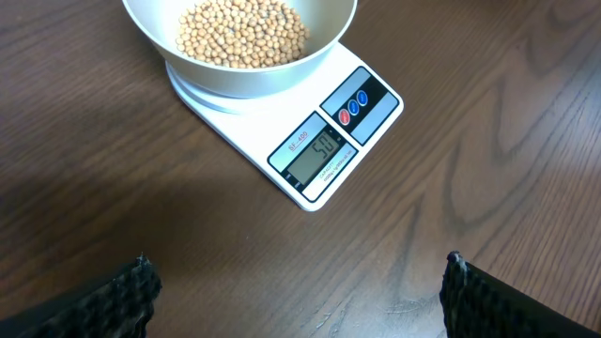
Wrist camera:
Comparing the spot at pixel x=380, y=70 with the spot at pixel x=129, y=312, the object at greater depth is the spot at pixel x=380, y=70.
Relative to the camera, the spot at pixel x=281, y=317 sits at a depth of 24 cm.
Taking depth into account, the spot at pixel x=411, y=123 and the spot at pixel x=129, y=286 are 29 cm apart.
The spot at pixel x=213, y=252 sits 25 cm from the camera.
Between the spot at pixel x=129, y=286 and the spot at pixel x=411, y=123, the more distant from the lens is the spot at pixel x=411, y=123.
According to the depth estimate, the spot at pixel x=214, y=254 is 25 cm from the camera.
